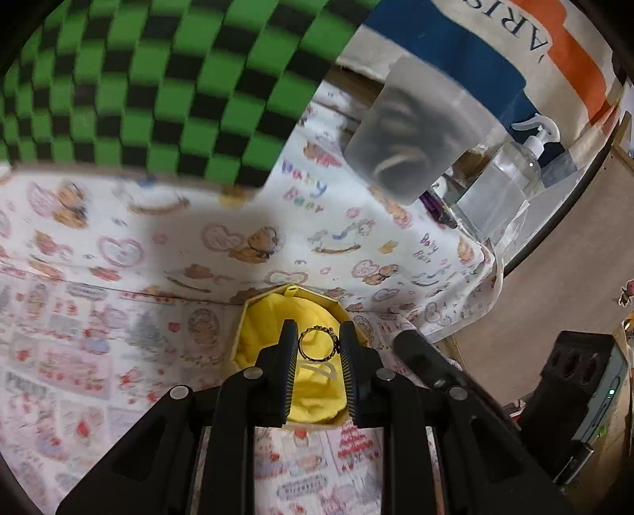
camera to point x=315, y=201 distance pls Answer: 14.2 cm
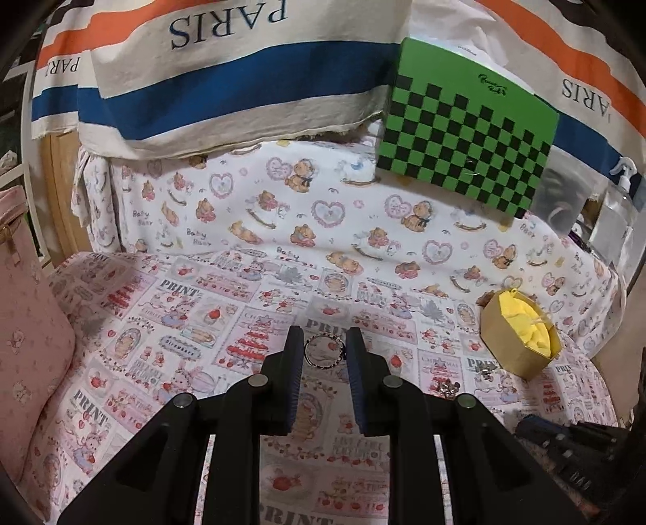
camera to the gold box located at x=510, y=349 distance pls Answer: 20.0 cm
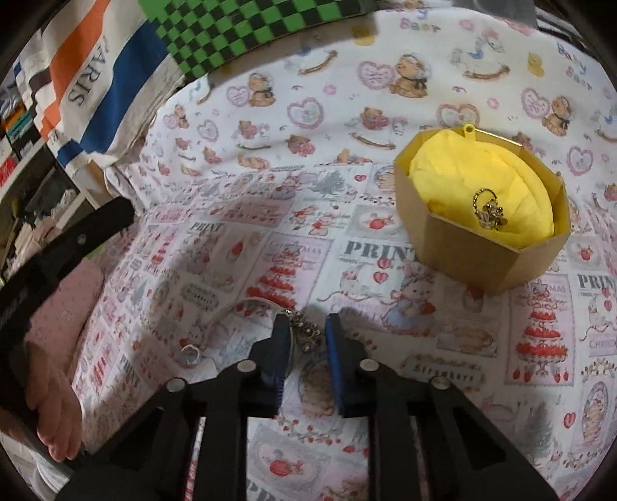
camera to the gold trinket located at x=489, y=210 distance pls Answer: 11.4 cm
